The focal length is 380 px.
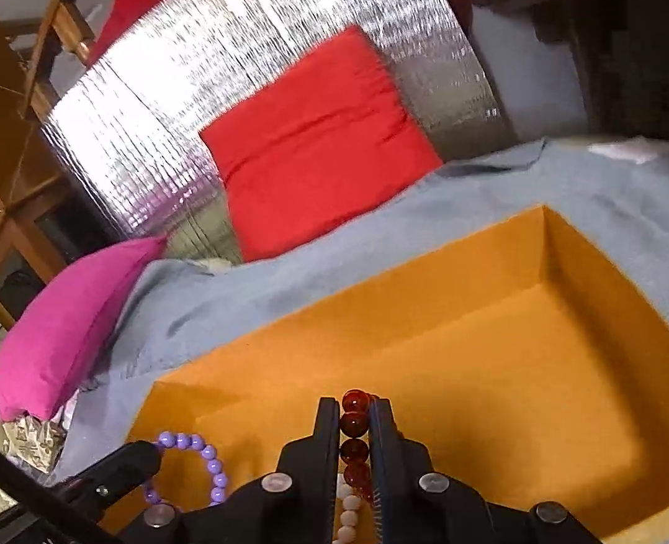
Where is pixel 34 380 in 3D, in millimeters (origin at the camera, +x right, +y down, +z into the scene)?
(-424, 138, 396)

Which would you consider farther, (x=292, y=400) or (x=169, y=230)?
(x=169, y=230)

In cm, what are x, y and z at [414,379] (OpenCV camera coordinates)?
(5.4, 7.2, 24.5)

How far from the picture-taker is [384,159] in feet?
2.001

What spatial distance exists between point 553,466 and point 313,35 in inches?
32.07

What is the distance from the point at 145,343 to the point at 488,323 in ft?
1.547

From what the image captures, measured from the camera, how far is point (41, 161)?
2.635ft

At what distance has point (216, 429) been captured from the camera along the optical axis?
0.316m

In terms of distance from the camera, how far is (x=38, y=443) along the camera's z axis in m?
0.506

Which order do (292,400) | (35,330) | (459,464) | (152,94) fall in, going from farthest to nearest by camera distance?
1. (152,94)
2. (35,330)
3. (292,400)
4. (459,464)

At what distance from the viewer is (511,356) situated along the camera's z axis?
0.215 meters

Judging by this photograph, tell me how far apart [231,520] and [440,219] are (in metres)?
0.393

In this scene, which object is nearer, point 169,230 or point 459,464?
point 459,464

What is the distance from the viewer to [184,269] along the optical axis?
0.593m

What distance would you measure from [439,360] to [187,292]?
44.1 centimetres

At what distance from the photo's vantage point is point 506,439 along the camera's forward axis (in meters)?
0.170

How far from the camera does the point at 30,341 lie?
1.485 ft

